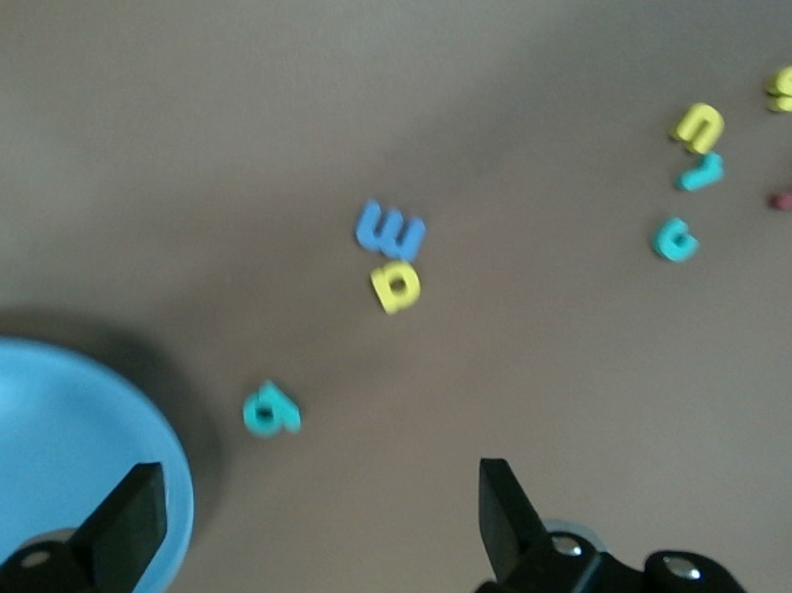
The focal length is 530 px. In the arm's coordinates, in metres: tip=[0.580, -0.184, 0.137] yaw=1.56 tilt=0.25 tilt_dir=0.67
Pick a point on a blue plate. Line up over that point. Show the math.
Blue plate: pixel (10, 441)
Spot straight below the gripper: (297, 307)
Error right in the picture ~ -0.162 m
Error up in the picture ~ -0.064 m
Picture right, in the arm's axes = (cos(yaw), sin(yaw)) = (cos(1.56), sin(1.56)) = (0.011, 1.000)
Picture up, in the arm's axes = (-sin(yaw), cos(yaw)) = (-1.000, 0.011)
Move = error right * picture right + error up * picture up = -0.162 * (0.011, 1.000) + (-0.064) * (-1.000, 0.011) = (0.062, -0.163) m
Target = tip + move = (0.580, -0.184) + (0.062, -0.163) = (0.642, -0.347) m
Distance to move = sqrt(0.062**2 + (-0.163)**2) = 0.174 m
Already lined up (within 0.02 m)? 0.174 >= 0.02, so no
